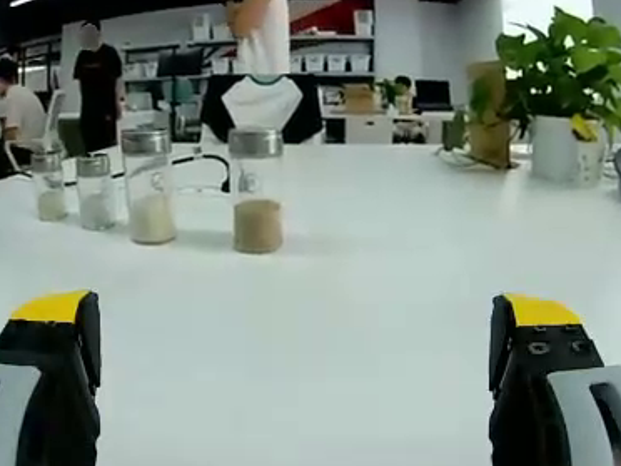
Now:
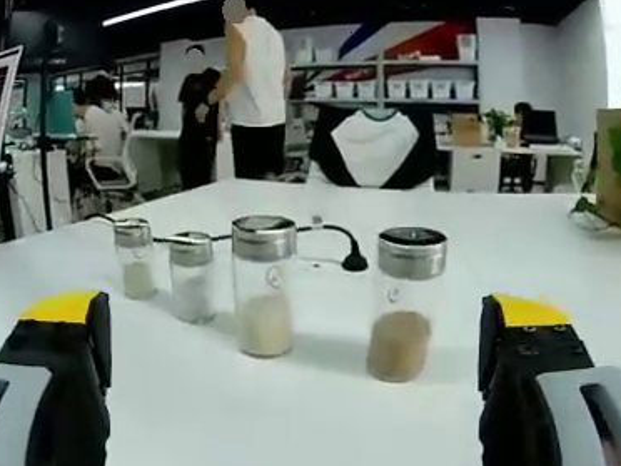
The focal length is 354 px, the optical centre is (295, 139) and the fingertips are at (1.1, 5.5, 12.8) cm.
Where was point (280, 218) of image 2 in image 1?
[160, 126]
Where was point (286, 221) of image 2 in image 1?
[163, 128]
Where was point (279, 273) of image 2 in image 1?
[162, 178]
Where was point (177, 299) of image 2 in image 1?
[83, 214]
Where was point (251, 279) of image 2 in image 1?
[138, 185]
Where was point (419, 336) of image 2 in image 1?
[270, 210]
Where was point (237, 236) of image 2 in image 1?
[124, 137]
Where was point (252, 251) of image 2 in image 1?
[136, 147]
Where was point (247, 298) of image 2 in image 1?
[136, 199]
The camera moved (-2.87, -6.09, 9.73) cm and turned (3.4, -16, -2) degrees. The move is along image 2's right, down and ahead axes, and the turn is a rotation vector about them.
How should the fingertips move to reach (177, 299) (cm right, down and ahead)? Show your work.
In image 1: (83, 214)
Lens distortion: too large to triangulate
Estimated depth: about 32.1 cm
Right of the camera: about -12.0 cm
Down from the camera: about 16.4 cm
From the fingertips = (right, down, depth) - fingertips = (-12.0, 16.4, 32.1) - (1.1, 5.5, 12.8) = (-13.1, 10.9, 19.3) cm
Between the fingers? no
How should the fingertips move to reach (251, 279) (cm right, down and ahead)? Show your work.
In image 1: (138, 185)
Lens distortion: too large to triangulate
Estimated depth: about 26.4 cm
Right of the camera: about -3.5 cm
Down from the camera: about 11.1 cm
From the fingertips = (right, down, depth) - fingertips = (-3.5, 11.1, 26.4) - (1.1, 5.5, 12.8) = (-4.6, 5.6, 13.6) cm
Between the fingers? no
